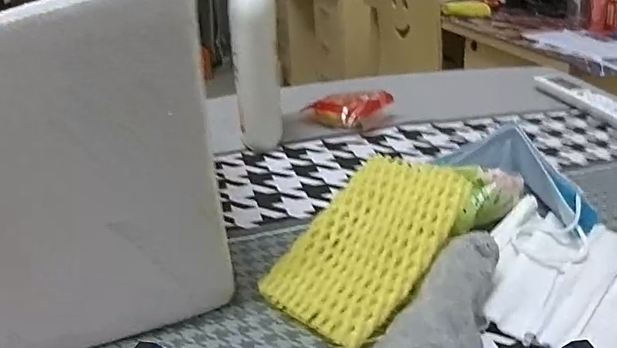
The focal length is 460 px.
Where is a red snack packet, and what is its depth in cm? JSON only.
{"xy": [348, 109], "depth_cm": 41.9}
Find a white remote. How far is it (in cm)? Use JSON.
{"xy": [568, 89], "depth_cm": 50.5}
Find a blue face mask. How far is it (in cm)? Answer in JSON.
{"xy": [509, 150], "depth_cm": 31.7}
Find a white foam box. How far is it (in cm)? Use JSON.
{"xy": [32, 160], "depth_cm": 14.5}
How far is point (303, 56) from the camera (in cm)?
254.1
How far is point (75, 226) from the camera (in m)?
0.17
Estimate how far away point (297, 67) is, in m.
2.65
